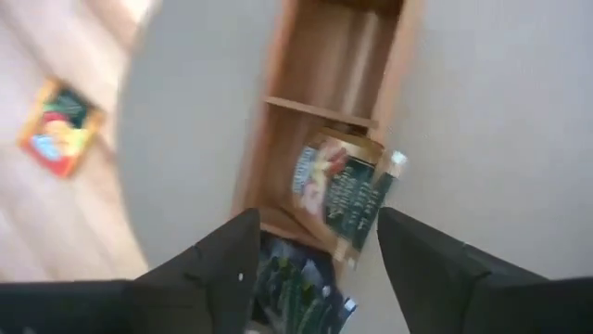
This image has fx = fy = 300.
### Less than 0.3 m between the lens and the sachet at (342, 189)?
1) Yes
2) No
1)

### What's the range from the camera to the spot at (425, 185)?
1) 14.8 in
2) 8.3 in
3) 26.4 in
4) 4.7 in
2)

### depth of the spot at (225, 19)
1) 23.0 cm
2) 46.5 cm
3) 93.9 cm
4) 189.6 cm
1)

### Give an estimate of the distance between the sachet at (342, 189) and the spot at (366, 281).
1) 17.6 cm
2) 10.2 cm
2)

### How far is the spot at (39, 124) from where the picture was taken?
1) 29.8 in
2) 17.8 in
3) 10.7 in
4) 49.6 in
3)

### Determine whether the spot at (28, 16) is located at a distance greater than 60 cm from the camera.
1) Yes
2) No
2)

